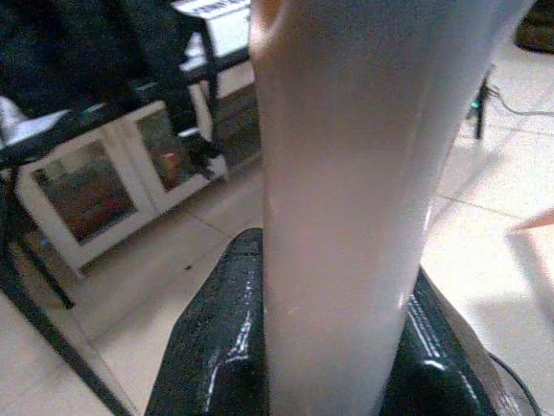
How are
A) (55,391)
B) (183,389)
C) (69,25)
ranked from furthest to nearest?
(55,391), (69,25), (183,389)

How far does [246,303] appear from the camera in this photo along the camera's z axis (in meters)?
0.061

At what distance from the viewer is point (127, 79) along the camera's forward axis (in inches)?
19.86

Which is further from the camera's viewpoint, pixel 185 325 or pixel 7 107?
pixel 7 107

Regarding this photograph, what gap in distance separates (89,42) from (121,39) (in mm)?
36

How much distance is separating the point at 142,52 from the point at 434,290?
506 mm

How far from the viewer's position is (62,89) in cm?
51.8

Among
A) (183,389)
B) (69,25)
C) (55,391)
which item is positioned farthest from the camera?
(55,391)

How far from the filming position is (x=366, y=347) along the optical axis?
0.184 feet

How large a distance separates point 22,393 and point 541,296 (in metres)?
1.236

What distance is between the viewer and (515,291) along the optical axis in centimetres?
86.5

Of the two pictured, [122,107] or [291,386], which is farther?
[122,107]

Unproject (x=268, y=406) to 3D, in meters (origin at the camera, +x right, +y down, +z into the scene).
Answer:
(-0.001, 0.031, 0.061)

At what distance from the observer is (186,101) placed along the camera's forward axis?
526 mm

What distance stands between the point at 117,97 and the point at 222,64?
190 mm

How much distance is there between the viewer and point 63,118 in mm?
520

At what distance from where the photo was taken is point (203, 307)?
0.063 metres

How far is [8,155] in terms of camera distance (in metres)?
0.482

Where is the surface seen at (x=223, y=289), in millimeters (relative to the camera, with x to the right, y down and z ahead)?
(-9, 14, 64)

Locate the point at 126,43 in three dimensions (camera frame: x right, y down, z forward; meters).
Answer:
(-0.184, -0.200, 0.474)

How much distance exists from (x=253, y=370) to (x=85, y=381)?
0.773m

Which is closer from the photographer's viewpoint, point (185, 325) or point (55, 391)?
point (185, 325)

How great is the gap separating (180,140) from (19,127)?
213 millimetres
